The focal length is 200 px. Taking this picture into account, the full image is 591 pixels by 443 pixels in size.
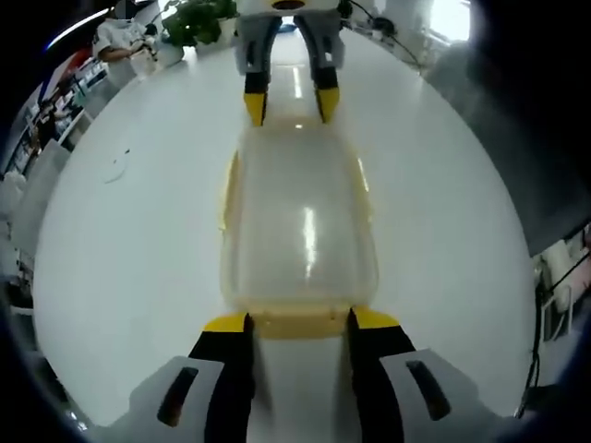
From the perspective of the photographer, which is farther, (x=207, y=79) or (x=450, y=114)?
(x=207, y=79)

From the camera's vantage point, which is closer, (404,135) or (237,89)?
(404,135)

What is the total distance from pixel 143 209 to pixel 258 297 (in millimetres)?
159

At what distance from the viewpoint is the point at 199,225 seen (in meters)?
0.151

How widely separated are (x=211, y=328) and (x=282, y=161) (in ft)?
0.488

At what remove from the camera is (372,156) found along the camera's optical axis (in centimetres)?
17.9

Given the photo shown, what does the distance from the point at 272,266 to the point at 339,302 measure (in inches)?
2.07

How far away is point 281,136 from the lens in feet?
0.629

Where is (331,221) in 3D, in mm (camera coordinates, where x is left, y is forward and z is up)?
(-24, 150, 1)

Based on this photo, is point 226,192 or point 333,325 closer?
point 333,325

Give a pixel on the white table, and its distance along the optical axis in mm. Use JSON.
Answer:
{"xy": [139, 249], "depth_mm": 142}

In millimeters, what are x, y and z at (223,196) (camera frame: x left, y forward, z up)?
(68, 162, 23)

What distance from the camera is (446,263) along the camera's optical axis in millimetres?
132

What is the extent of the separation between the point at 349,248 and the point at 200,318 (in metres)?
0.124

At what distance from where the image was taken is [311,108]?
8.46 inches

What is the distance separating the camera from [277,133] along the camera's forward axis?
19.4 centimetres

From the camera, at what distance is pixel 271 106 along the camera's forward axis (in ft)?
0.720

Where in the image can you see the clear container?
(297, 227)

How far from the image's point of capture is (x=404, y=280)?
0.424 ft
